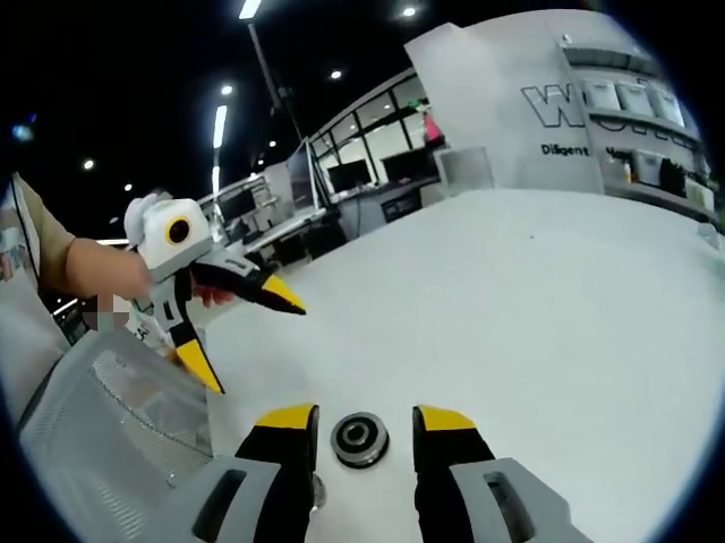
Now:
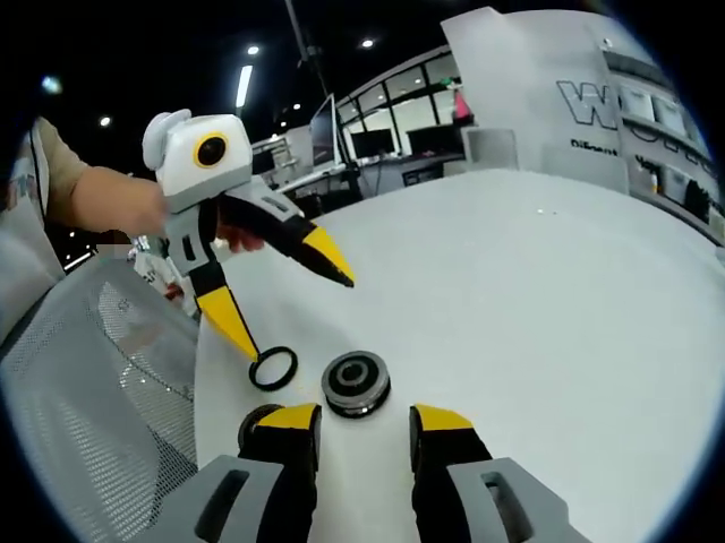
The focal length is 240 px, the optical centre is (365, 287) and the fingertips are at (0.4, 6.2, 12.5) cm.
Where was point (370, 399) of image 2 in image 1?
[374, 453]
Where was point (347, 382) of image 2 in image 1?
[352, 442]
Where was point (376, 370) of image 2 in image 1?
[376, 430]
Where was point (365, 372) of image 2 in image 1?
[366, 432]
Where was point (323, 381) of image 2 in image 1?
[332, 440]
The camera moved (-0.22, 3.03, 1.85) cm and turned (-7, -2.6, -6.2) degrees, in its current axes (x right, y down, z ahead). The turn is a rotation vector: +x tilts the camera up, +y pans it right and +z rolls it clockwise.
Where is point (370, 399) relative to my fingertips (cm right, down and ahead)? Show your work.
Match in image 1: (374, 453)
Lens distortion: too large to triangulate
Depth by eye ≈ 12.7 cm
Right of the camera ≈ 0.3 cm
Down from the camera ≈ 6.5 cm
Offset = (right, down, depth) - fingertips = (0.3, 6.5, 12.7) - (0.4, 6.2, 12.5) = (-0.1, 0.3, 0.2) cm
Would the fingertips close on that exact spot? yes
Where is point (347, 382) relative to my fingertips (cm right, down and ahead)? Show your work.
Match in image 1: (352, 442)
Lens distortion: too large to triangulate
Depth by eye ≈ 13.4 cm
Right of the camera ≈ -1.1 cm
Down from the camera ≈ 5.7 cm
Offset = (right, down, depth) - fingertips = (-1.1, 5.7, 13.4) - (0.4, 6.2, 12.5) = (-1.5, -0.5, 0.9) cm
Would the fingertips close on that exact spot? maybe
